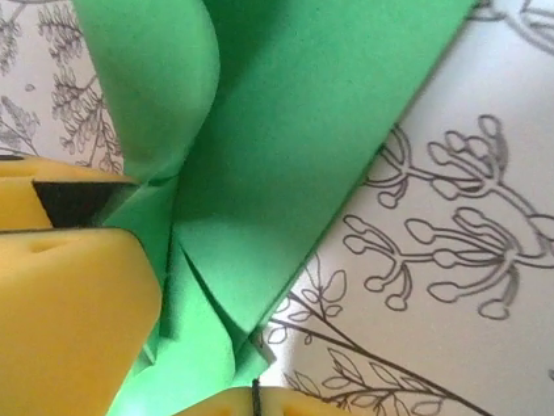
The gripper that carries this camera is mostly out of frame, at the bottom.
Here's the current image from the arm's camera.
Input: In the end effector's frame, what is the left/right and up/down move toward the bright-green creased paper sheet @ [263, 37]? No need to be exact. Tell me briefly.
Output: Jog 0 centimetres to the right and 6 centimetres up.
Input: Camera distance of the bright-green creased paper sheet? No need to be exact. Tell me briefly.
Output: Somewhere near 8 centimetres.
